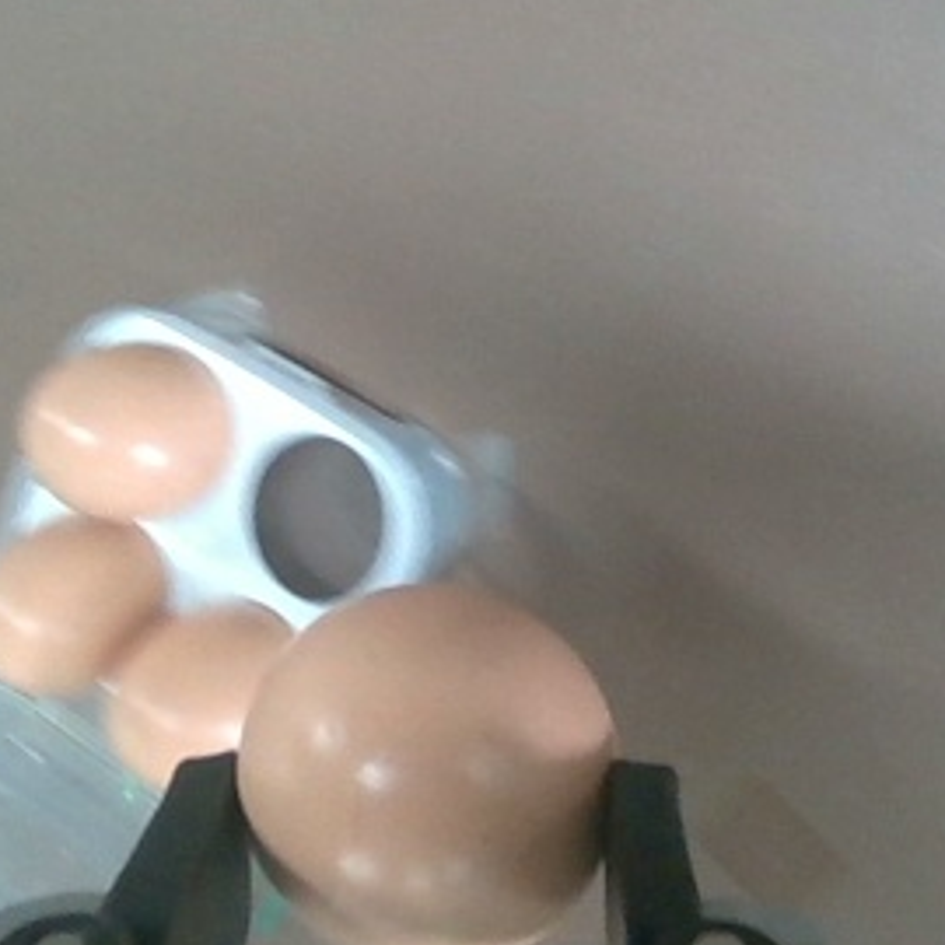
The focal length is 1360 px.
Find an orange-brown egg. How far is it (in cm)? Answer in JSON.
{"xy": [75, 589], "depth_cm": 30.4}
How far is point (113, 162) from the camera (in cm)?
36.3
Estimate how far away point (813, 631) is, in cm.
30.9
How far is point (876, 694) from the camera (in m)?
0.305
